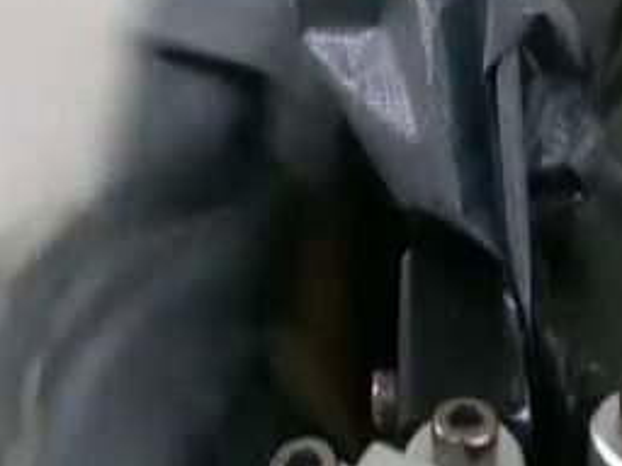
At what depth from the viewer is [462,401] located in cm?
9.1

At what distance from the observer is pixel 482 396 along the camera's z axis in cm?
9.7

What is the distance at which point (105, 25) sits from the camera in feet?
1.509

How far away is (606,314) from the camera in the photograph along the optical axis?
10.6 centimetres

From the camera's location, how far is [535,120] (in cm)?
11.9

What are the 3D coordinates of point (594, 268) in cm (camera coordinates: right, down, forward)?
(4.2, 0.4, 11.2)

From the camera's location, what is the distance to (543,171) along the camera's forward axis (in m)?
0.119

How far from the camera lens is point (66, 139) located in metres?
0.494

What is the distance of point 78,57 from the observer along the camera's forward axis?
47.4 cm

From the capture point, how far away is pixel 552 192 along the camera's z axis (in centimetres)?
12.0
